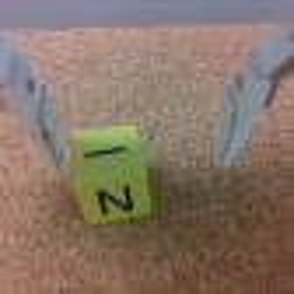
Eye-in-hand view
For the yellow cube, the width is 0.032 metres.
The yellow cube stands 0.037 metres high.
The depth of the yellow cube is 0.171 metres.
